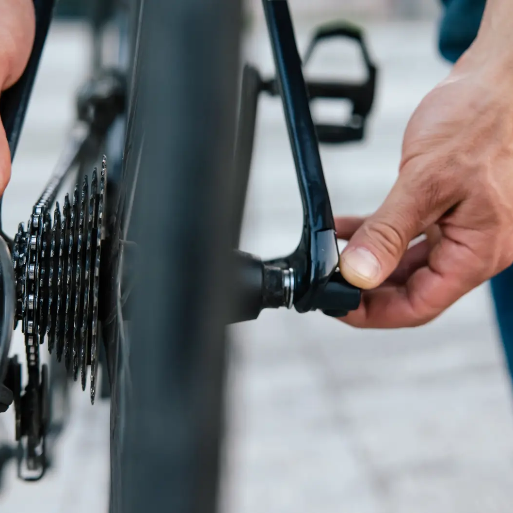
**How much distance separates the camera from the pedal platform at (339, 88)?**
Around 76.7 cm.

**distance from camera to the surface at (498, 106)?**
Around 58.7 cm.

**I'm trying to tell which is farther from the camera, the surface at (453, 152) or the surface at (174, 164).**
The surface at (453, 152).

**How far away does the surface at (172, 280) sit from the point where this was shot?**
Around 41.8 cm.

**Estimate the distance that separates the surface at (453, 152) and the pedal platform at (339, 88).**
Around 19.7 cm.

